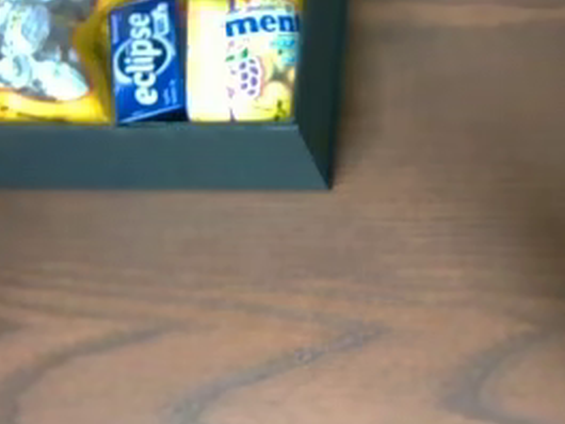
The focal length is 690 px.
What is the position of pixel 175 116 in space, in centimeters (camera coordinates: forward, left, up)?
(35.6, 4.9, 4.6)

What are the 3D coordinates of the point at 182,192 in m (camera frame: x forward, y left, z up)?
(0.402, 0.053, 0.010)

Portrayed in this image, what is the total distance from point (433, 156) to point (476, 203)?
0.118 feet

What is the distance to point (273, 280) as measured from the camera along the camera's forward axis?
1.219 ft

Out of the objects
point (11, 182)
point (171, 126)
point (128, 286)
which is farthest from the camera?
point (11, 182)

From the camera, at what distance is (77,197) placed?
1.368ft

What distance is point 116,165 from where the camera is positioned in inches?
14.89

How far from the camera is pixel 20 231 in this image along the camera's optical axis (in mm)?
418

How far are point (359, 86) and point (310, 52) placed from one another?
0.219ft

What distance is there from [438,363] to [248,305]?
103 millimetres

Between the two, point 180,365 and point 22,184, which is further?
point 22,184

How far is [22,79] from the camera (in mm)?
357

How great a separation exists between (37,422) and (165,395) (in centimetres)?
6.6

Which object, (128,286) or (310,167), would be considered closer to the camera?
(310,167)

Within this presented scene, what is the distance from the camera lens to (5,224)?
42.2 centimetres

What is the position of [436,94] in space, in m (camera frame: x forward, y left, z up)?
(0.386, -0.087, 0.067)

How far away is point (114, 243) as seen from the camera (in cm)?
40.1

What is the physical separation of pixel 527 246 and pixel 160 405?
20.4 centimetres

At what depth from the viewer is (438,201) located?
1.194 feet

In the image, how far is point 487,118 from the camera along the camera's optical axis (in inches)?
14.71

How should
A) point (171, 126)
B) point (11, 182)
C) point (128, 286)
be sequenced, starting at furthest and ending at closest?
point (11, 182) > point (128, 286) > point (171, 126)

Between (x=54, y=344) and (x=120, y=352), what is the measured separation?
1.44 inches

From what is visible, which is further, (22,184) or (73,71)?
(22,184)
